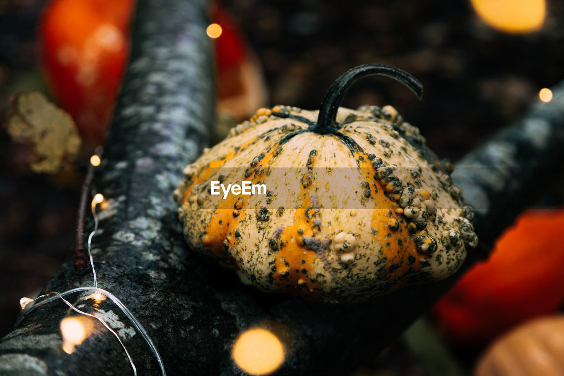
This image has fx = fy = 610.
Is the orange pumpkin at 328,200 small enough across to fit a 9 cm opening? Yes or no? no
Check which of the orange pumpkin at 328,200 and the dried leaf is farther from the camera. the dried leaf
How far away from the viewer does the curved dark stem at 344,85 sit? 25.5 cm
